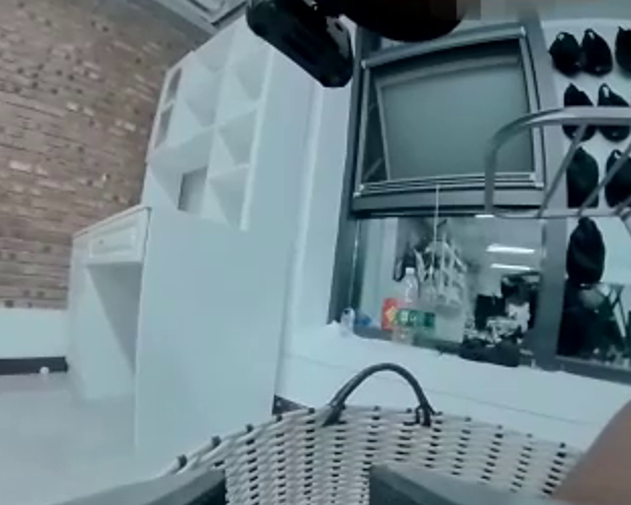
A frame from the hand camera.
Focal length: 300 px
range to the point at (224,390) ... 93.8 cm.
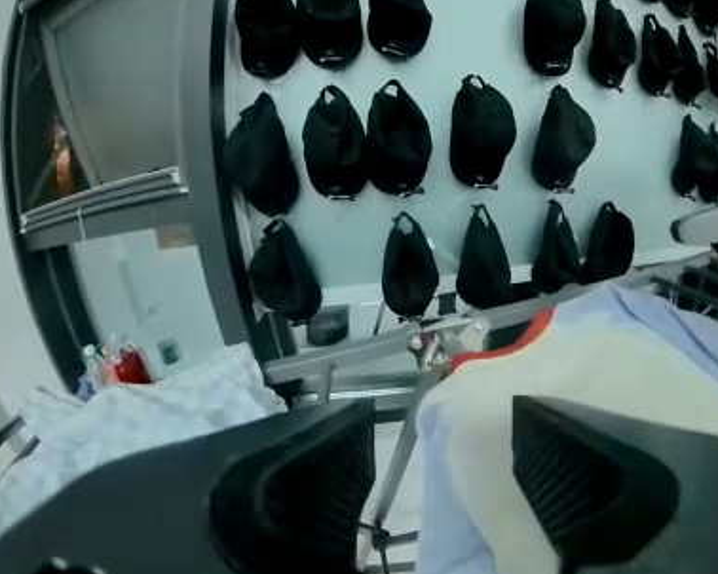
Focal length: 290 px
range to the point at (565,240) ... 59.9 cm.
